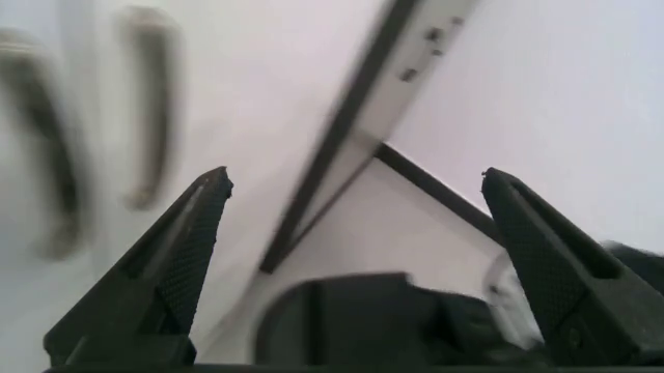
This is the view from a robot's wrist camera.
How far is pixel x=640, y=228 from me, looking through this camera in inches? Just the number.
35.0
How far is pixel x=609, y=214 from me, looking through this camera in inches? Just the number.
35.5
Quick check: how far is pixel x=609, y=214 from pixel x=640, y=228 in inches? Just the number.
3.2
